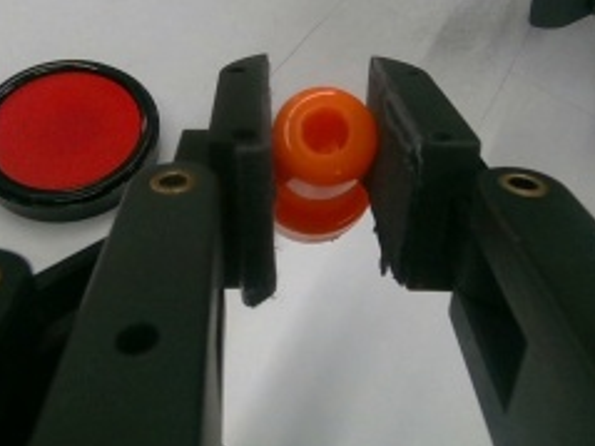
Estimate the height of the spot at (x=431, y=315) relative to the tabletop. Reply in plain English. The spot at (x=431, y=315) is 0.0 cm above the tabletop.
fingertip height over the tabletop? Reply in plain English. To bring its tips level with the tabletop, the hand must descend 9.8 cm.
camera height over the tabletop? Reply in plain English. The camera is 18.3 cm above the tabletop.
